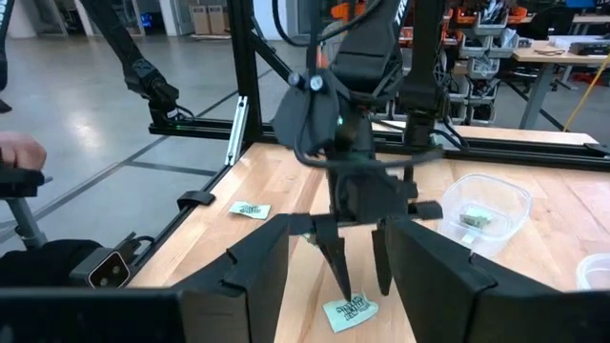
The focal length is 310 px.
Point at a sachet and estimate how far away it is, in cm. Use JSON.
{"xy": [350, 312], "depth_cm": 33.3}
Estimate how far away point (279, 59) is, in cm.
61.6
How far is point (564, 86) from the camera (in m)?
3.462
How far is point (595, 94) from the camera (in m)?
3.303
